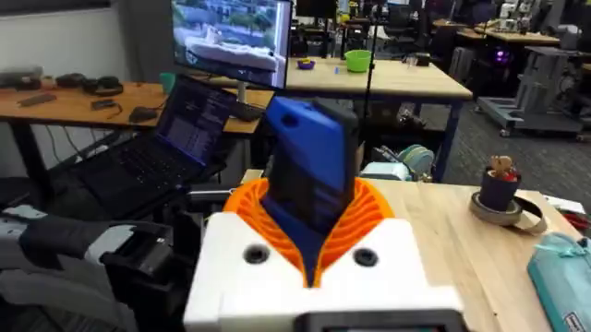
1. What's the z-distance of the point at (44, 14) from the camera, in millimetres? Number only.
2335
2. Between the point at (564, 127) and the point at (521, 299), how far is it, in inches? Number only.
154.5
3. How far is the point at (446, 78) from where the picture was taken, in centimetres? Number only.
257.4
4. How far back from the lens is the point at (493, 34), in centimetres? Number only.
460.3
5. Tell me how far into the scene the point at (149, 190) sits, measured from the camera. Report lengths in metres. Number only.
0.831
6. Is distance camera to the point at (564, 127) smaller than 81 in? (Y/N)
N
